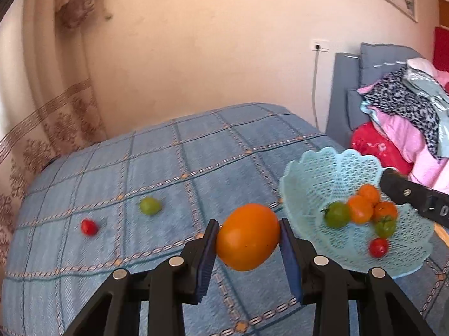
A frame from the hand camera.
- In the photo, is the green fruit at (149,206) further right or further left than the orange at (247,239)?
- left
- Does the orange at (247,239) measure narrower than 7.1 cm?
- yes
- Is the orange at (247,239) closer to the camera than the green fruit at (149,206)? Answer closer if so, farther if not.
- closer
